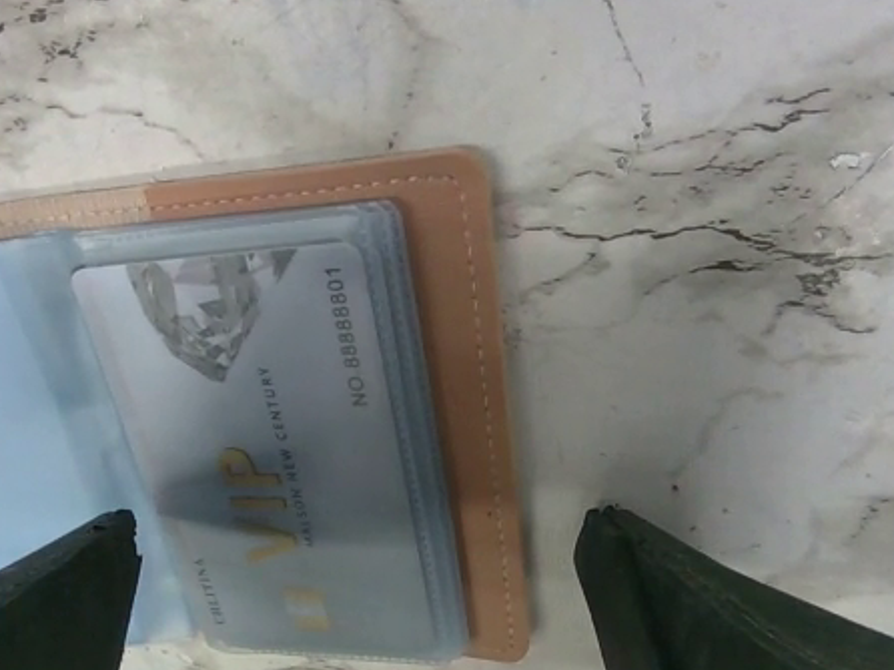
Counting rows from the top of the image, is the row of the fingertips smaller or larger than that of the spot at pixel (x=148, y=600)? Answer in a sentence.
The row number is smaller for the fingertips.
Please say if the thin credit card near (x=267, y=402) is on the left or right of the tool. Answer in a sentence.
The side of the gripper that the thin credit card near (x=267, y=402) is on is the left.
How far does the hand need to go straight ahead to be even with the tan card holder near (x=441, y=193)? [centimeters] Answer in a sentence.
The tan card holder near (x=441, y=193) lies ahead of the gripper tips, along the gripper axis, by 2.8 centimeters.
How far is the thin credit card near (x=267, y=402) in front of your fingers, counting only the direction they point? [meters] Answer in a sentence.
Along the gripper's pointing direction, the thin credit card near (x=267, y=402) lies ahead of the fingertips by 0.013 meters.
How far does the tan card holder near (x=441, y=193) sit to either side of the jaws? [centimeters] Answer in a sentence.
The sideways correction needed to align the end effector with the tan card holder near (x=441, y=193) is 1.3 centimeters right.
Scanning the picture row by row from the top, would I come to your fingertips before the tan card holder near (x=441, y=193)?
No.
